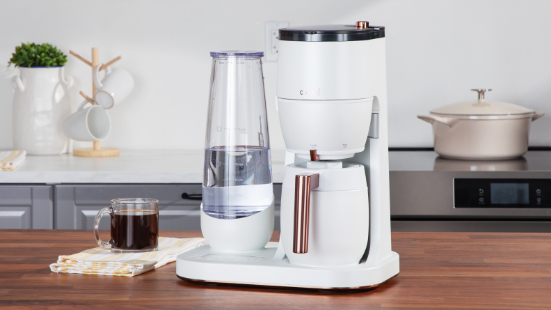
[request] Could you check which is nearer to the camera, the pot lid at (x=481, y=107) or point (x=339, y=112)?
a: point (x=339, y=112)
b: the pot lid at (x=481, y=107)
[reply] a
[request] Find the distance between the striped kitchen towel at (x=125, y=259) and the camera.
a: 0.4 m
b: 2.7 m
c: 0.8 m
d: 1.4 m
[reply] d
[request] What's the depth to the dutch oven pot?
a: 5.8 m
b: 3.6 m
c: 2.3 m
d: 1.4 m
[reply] c
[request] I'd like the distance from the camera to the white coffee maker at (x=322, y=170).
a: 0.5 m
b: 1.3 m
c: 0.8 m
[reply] b
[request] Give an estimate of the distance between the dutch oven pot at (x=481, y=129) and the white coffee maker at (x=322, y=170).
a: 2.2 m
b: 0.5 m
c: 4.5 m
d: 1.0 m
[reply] d
